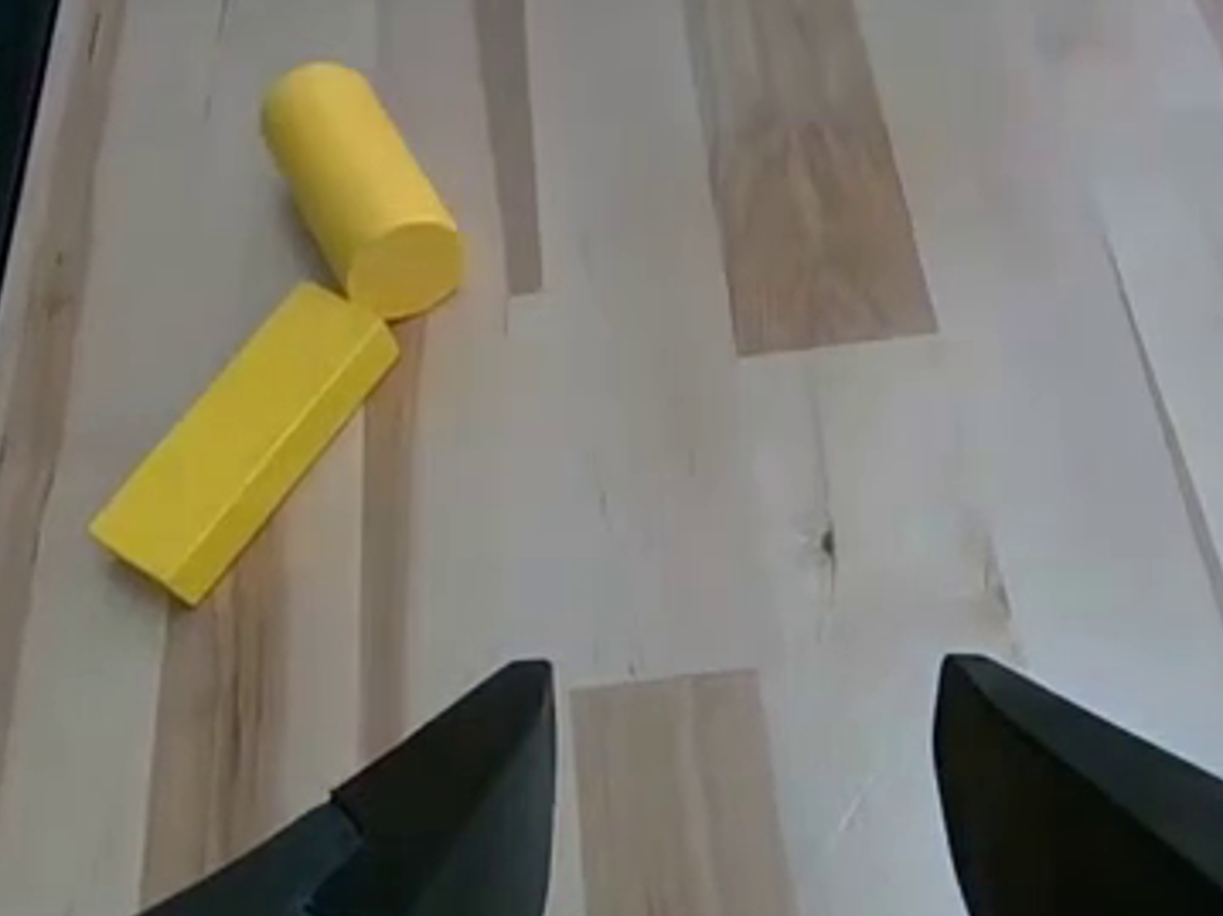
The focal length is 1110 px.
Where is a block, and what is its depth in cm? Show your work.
Pixel: (185, 515)
Edge pixels: (140, 569), (355, 305)
Apparent span = √((355 − 140)² + (569 − 305)²) = 340 px
True span ≈ 7.4 cm
Distance from the camera = focal length × true span / apparent span = 1110 × 7.4 / 340 = 24.2 cm
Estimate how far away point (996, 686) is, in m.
0.097
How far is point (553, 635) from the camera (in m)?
0.228
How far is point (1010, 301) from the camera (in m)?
0.254
